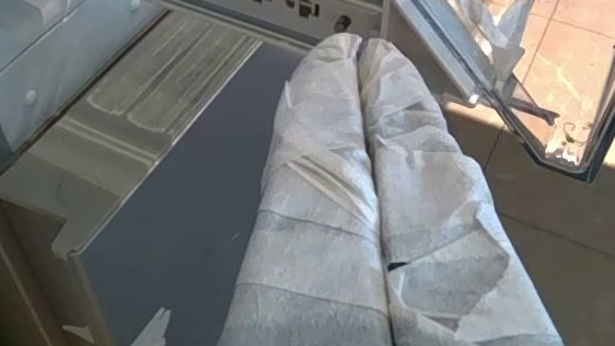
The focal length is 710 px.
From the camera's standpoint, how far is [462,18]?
240mm

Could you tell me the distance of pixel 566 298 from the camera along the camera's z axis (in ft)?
3.895

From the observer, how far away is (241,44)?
0.382m

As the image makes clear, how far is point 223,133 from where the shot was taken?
378 millimetres

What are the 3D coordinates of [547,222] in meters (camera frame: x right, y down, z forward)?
(0.420, 0.084, 1.277)

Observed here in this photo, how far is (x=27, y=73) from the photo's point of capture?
31.9cm

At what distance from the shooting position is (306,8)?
24.2 cm

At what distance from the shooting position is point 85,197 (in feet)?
1.011

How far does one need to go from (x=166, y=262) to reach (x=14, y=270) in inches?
2.97

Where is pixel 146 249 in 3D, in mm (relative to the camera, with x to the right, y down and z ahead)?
(-78, 36, 345)

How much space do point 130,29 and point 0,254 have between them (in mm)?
132

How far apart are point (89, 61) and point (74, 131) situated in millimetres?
44

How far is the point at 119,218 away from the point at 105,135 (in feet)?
0.148

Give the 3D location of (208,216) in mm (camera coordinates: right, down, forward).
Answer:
(-56, 23, 399)

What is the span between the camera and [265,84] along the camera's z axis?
411 mm

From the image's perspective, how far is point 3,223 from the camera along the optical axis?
0.339 meters
